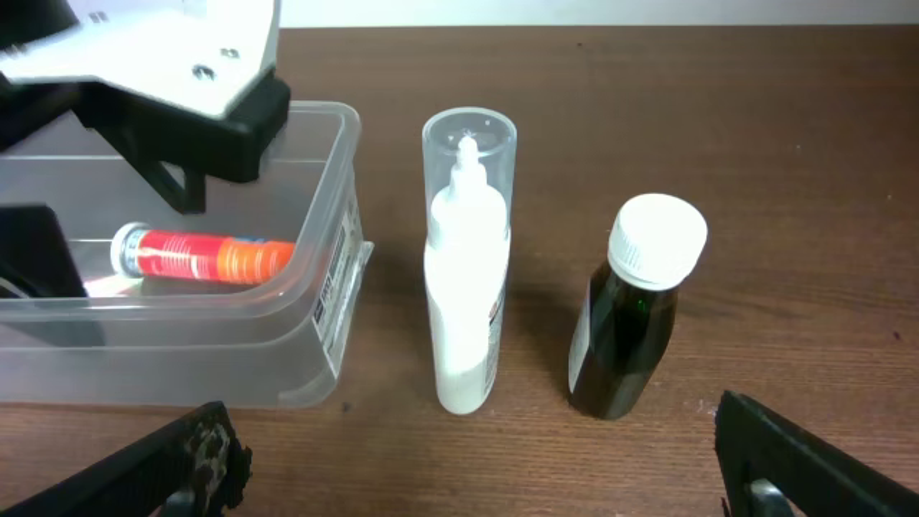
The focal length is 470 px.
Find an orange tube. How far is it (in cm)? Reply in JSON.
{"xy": [201, 259], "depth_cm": 26.3}
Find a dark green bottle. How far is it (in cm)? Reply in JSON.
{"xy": [629, 329], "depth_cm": 17.7}
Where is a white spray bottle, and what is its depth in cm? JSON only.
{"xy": [467, 310], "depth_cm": 16.9}
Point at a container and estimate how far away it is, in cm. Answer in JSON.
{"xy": [171, 365], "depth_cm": 18.7}
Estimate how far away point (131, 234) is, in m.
0.27
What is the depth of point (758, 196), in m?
0.34
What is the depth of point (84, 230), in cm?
29.6
